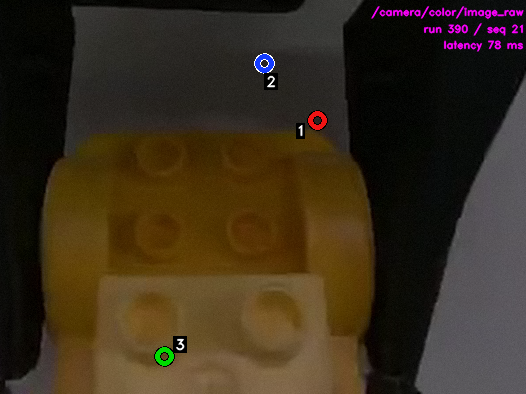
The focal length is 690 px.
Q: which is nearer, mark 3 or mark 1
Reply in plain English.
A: Mark 3 is closer.
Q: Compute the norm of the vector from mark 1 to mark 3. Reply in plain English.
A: 8.5 cm or so.
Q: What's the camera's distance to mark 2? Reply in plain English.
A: It's roughly 17.0 cm from the lens.
